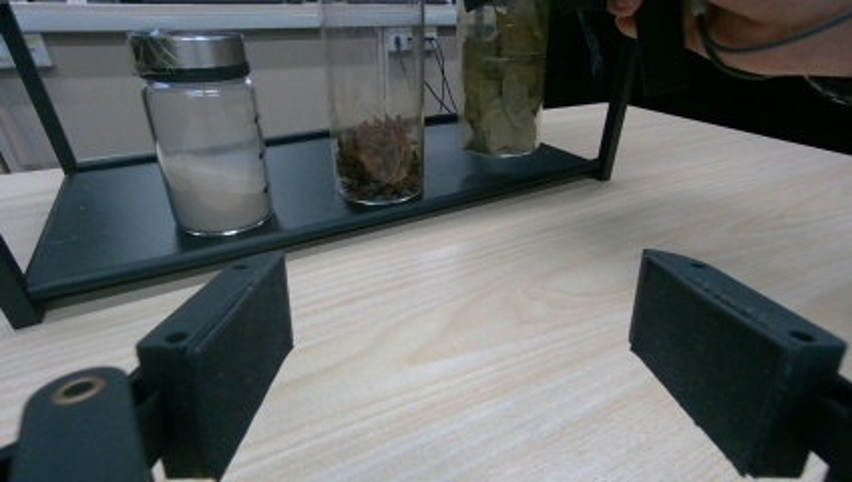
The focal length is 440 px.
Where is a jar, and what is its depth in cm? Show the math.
Location: (193, 69)
Opposite edges: (156, 139), (257, 116)
Size in pixels = √((257 − 156)² + (139 − 116)²) = 104 px
Actual size ≈ 5.4 cm
Distance = focal length × actual size / size in pixels = 440 × 5.4 / 104 = 22.8 cm
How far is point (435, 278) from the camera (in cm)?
23.5
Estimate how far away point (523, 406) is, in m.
0.162
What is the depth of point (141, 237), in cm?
25.3
